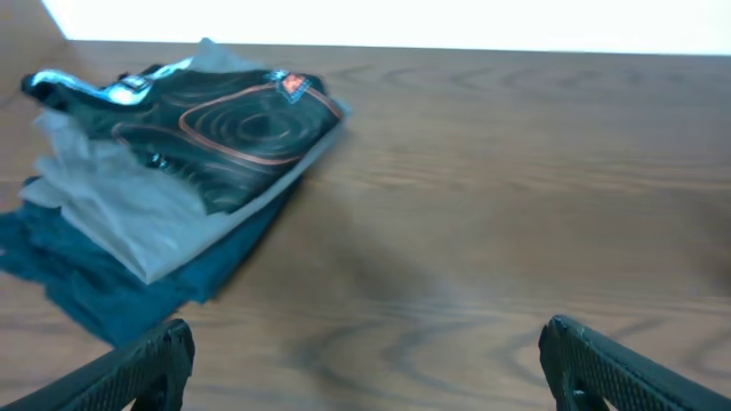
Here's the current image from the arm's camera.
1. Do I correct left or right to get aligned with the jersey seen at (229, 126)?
left
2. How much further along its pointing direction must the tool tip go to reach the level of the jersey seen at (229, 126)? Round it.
about 30 cm
